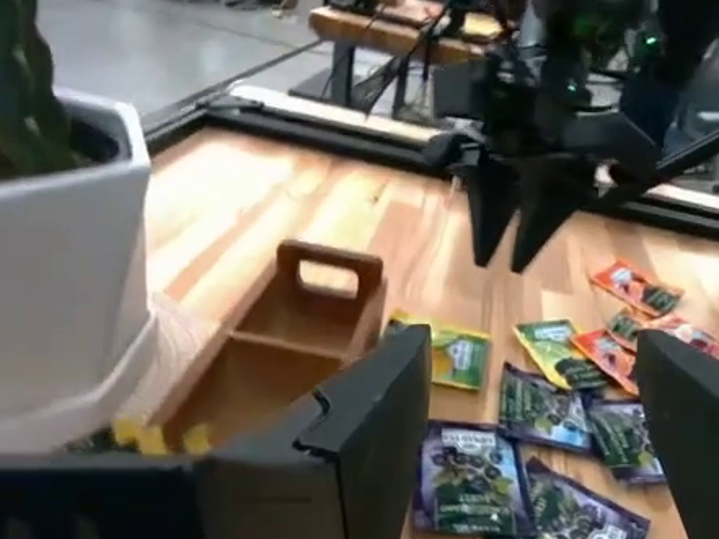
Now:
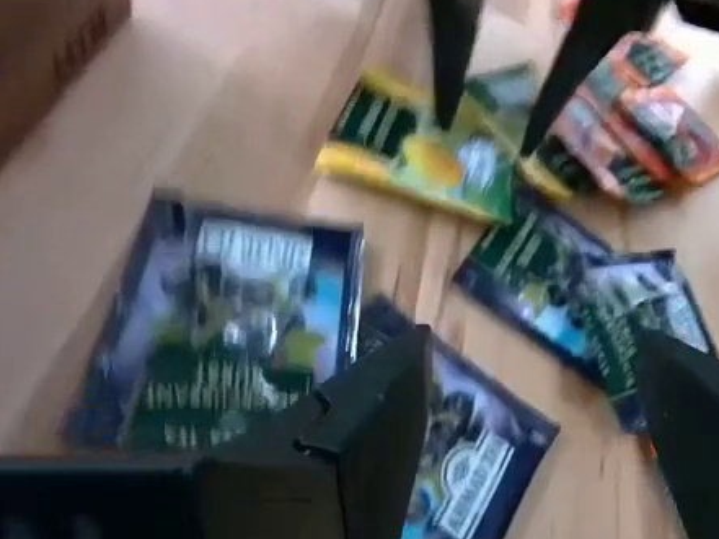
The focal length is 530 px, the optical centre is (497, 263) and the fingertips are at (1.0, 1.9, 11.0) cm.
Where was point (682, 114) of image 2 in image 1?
[688, 330]
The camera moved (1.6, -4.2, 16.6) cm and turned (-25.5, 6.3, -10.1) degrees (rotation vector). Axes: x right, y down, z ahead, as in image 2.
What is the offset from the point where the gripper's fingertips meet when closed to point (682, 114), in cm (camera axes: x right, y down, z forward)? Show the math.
Same point in image 1: (688, 330)
Lens distortion: small
Without the rotation = (688, 330) rotated by (25.5, -6.3, 10.1) degrees = (635, 119)
Shift in x = 635 - 682 = -47 px
Pixels from centre = 635 - 497 = 138 px
Depth = (focal length * move right - pixels from centre * move ahead) / shift = (530 * 1.6 - 138 * 16.6) / (-47) = (848 - 2290.8) / (-47) = -1442.8 / (-47) = 30.7 cm
Right of the camera = (x - centre x) * depth / focal length = (682 - 497) * 30.7 / 530 = 10.7 cm
Down from the camera = (y - centre y) * depth / focal length = (114 - 263) * 30.7 / 530 = -8.6 cm
Offset = (right, down, depth) - fingertips = (10.7, -8.6, 30.7) - (1.0, 1.9, 11.0) = (9.7, -10.5, 19.7) cm
Would closing now pinch that exact spot? no
